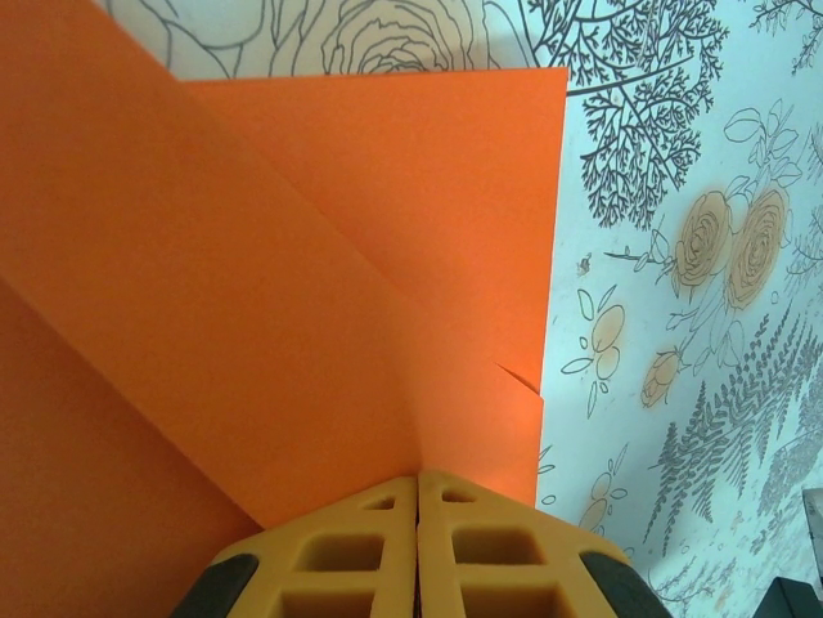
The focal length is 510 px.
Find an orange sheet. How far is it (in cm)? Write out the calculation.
Position in the image: (178, 263)
Edges: (132, 406), (309, 205)
Apparent span = √((309 - 132)² + (406 - 205)²) = 268 px
Actual span ≈ 3.1 cm
Distance from the camera = focal length × actual span / apparent span = 510 × 3.1 / 268 = 5.9 cm
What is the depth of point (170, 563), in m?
0.066
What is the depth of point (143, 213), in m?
0.052
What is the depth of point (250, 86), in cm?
5.6
